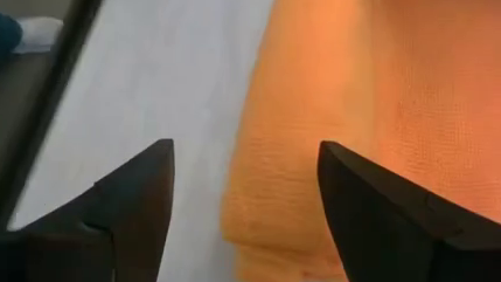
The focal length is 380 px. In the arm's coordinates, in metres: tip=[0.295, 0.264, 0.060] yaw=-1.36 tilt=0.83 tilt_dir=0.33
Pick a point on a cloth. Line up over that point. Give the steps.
Cloth: pixel (397, 73)
Spot straight below the gripper: (253, 167)
Error right in the image ≈ 0.070 m
Error up in the image ≈ 0.056 m
Image right, in the arm's axes = (cos(yaw), sin(yaw)) = (cos(-1.36), sin(-1.36)) = (0.209, -0.978)
Image up, in the arm's axes = (-sin(yaw), cos(yaw)) = (0.978, 0.209)
Move = error right · image right + error up · image up = 0.070 · (0.209, -0.978) + 0.056 · (0.978, 0.209) = (0.069, -0.057) m
New position = tip + move = (0.295, 0.264) + (0.069, -0.057) = (0.364, 0.207) m
Length of the move = √(0.069² + (-0.057)²) = 0.089 m
Lined up before moving (within 0.02 m)? 0.089 ≥ 0.02, so no
